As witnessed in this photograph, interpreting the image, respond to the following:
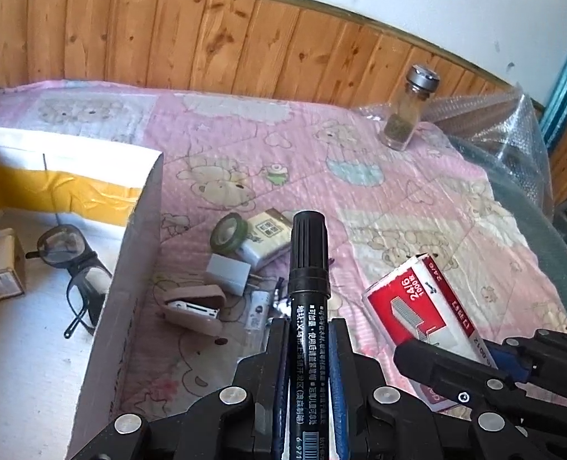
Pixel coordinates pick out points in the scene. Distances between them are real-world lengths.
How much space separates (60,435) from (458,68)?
3.274ft

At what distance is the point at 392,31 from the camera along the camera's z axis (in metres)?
0.64

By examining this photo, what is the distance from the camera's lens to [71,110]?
19.66 inches

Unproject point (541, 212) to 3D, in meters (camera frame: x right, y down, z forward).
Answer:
(0.687, -0.054, 0.732)

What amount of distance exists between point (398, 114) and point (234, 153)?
0.37 metres

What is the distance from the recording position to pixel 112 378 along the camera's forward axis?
0.20 metres

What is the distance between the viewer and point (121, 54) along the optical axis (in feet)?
1.82

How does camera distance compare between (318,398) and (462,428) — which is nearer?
(462,428)

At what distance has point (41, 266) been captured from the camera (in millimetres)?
293

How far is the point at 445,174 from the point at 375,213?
0.29 meters

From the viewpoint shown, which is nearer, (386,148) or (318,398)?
(318,398)

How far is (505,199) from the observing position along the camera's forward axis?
69.3 centimetres

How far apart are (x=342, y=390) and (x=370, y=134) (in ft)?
2.28

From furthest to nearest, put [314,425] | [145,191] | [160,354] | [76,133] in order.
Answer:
[76,133]
[160,354]
[145,191]
[314,425]

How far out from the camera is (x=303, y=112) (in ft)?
2.26

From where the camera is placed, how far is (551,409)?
0.08 metres

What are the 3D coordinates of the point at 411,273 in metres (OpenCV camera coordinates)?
(0.054, 0.018, 0.137)

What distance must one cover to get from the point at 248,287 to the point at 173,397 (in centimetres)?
14.2

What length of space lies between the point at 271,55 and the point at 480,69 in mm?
558

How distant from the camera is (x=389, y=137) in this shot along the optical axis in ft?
2.30

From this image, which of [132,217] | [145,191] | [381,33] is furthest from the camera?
[381,33]

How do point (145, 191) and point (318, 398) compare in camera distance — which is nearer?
point (318, 398)

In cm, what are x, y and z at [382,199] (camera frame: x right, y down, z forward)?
(16.0, -4.9, 53.8)
